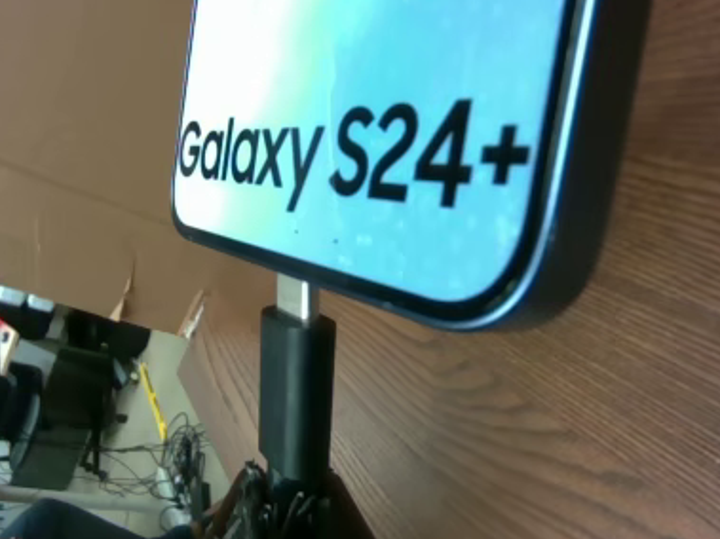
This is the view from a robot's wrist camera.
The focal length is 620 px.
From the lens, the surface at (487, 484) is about 40 centimeters away.
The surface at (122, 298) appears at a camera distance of 81 centimeters.
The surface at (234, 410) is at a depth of 70 centimeters.
